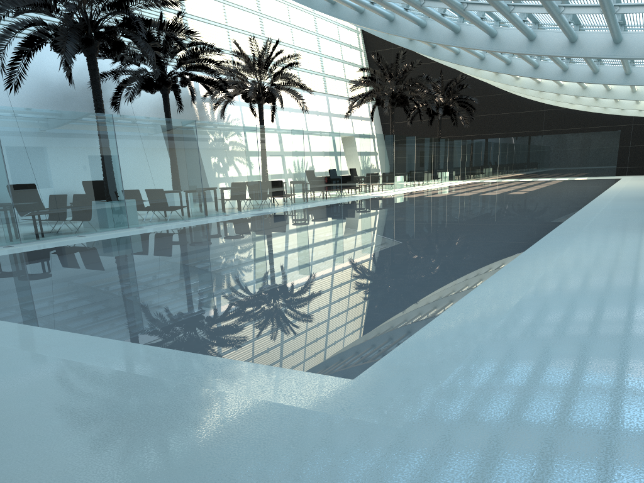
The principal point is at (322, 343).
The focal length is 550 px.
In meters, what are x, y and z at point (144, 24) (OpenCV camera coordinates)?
(-3.98, -7.14, 12.29)

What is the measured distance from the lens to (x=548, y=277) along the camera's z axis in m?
5.98

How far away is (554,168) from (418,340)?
117 ft

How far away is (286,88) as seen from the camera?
24.7 m

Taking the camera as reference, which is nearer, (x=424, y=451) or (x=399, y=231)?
(x=424, y=451)

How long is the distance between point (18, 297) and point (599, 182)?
28917 mm

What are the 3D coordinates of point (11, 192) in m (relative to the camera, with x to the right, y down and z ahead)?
(-6.27, -3.05, 11.05)

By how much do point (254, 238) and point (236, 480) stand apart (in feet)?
30.2

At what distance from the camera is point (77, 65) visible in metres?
19.6

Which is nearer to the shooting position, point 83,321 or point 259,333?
point 259,333

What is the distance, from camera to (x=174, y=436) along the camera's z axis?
2.73m

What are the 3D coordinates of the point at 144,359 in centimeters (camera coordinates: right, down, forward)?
(-129, 12, 398)

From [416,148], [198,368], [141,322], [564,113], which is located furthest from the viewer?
[564,113]

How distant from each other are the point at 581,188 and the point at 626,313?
70.2 feet

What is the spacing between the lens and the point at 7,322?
17.2ft

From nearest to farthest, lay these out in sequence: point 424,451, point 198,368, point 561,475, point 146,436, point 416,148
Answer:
point 561,475 → point 424,451 → point 146,436 → point 198,368 → point 416,148

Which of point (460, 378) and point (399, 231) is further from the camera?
point (399, 231)

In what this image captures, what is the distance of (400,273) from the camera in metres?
6.82

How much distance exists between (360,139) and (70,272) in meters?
18.5

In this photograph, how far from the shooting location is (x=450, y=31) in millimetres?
14307

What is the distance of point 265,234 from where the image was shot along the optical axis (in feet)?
37.7

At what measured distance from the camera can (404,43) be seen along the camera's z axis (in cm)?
2074

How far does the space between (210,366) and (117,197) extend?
36.2 feet
